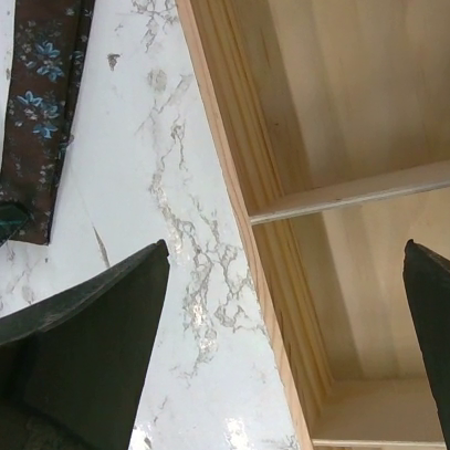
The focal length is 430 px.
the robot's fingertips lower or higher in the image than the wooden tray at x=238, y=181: Lower.
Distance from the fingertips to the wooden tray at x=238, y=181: 46 millimetres.
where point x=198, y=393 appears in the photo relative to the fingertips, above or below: Below.
